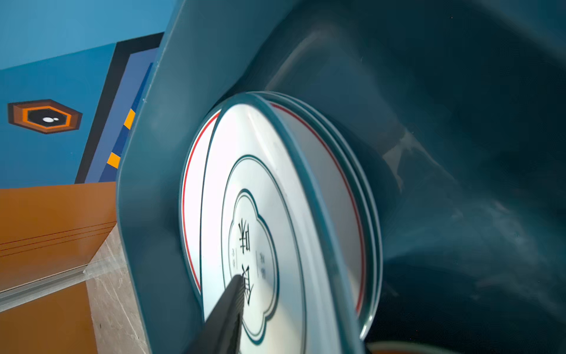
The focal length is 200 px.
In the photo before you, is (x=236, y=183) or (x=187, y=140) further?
(x=187, y=140)

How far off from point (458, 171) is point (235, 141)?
0.113 m

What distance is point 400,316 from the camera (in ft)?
0.365

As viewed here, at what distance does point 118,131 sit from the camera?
231mm

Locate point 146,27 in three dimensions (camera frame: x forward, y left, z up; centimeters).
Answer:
(15.4, 10.1, 10.5)

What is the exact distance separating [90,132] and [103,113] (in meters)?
0.032

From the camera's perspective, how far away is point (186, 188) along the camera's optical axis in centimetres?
18.7

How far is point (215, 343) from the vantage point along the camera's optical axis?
5.9 centimetres

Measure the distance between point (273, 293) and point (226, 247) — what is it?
0.065m

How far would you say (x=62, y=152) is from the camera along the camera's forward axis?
22.4 centimetres

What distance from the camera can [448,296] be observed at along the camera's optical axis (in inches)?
3.88

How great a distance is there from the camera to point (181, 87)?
0.460ft

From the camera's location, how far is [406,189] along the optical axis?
107 mm

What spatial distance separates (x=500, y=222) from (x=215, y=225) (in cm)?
16.4

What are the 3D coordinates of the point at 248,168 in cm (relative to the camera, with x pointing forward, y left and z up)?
(10.8, 1.6, 0.2)

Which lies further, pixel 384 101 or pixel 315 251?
pixel 384 101
